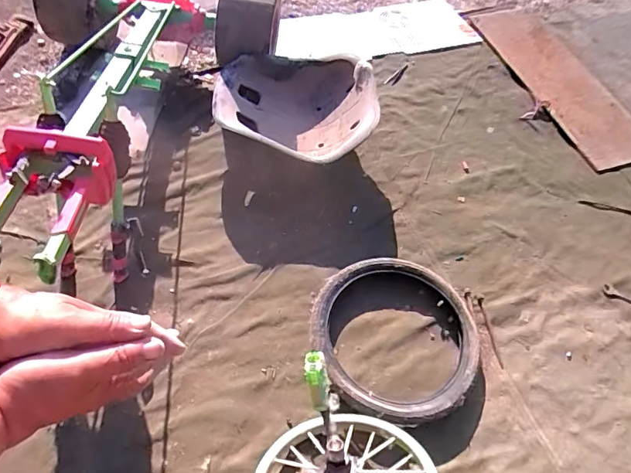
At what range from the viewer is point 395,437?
85.9cm

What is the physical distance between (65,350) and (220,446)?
0.681 metres

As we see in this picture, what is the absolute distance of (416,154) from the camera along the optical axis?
1286mm

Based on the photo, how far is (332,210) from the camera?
1185 millimetres

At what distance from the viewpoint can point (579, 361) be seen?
1040 millimetres

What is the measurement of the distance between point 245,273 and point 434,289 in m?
0.449

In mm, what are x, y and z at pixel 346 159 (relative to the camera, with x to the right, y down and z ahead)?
(80, -209, 1232)

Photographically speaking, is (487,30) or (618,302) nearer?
(618,302)

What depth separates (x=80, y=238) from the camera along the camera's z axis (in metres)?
1.075

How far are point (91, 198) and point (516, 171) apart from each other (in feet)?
3.480

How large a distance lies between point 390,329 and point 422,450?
291 mm

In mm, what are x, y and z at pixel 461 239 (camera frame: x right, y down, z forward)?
(362, 9, 1165)

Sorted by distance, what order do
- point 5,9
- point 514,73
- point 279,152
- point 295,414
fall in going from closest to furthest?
point 295,414
point 279,152
point 514,73
point 5,9

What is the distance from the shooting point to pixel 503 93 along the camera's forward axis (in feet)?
4.439

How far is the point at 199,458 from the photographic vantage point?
87.5 centimetres

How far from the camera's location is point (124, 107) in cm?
128.8

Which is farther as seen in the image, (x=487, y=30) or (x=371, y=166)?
(x=487, y=30)

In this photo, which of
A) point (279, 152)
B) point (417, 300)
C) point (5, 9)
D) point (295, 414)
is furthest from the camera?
point (5, 9)

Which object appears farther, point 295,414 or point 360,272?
point 360,272

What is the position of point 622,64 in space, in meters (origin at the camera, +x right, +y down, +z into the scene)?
(0.870, -0.490, 1.366)

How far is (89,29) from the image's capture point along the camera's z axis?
1.358m

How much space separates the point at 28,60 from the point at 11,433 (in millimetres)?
1555

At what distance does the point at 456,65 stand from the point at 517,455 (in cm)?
106.6
